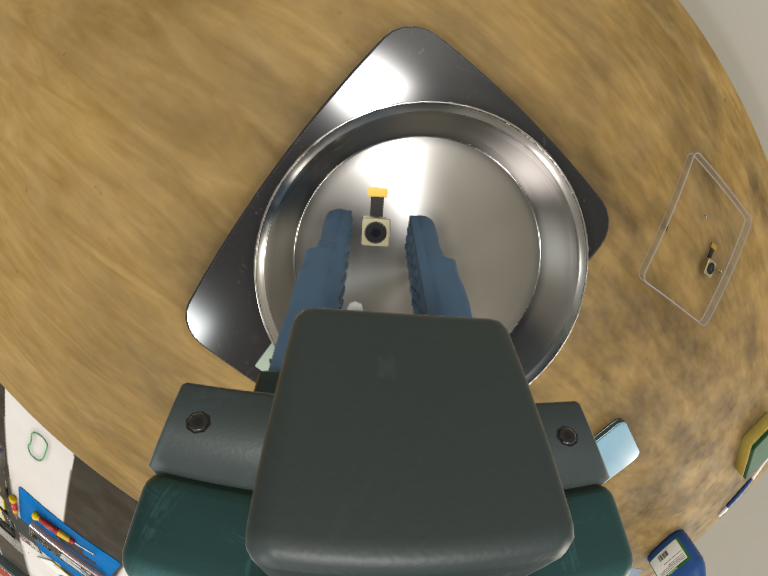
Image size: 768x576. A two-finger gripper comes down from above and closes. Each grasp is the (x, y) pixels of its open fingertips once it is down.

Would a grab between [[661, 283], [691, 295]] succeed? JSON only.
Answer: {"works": false, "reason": "misses"}

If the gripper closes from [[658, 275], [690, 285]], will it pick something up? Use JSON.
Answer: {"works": false, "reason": "misses"}

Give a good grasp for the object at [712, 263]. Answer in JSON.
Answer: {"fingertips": [[691, 259], [717, 272]]}

